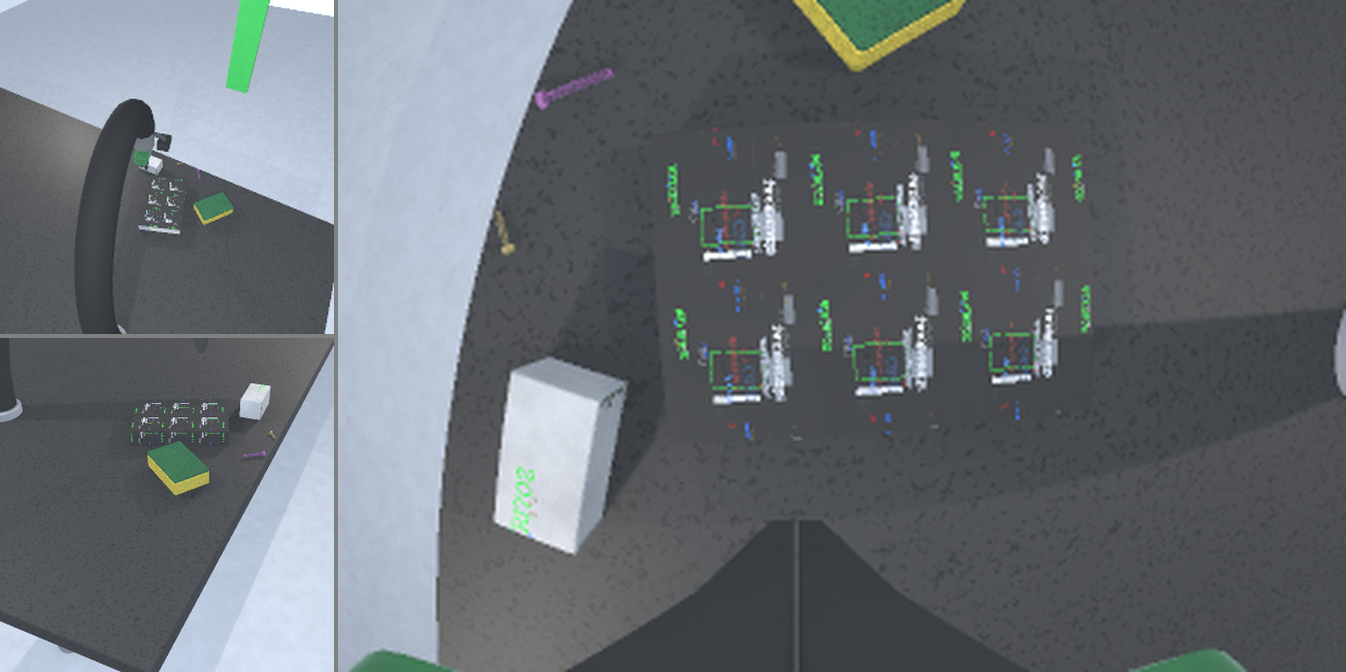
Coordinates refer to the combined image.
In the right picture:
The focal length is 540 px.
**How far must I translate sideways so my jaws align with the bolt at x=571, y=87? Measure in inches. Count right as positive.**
-4.7

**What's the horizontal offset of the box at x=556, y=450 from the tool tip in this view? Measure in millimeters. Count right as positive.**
-112

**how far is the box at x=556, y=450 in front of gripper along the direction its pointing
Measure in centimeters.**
10.3

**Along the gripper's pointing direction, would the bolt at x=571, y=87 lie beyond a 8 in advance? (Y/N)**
N.

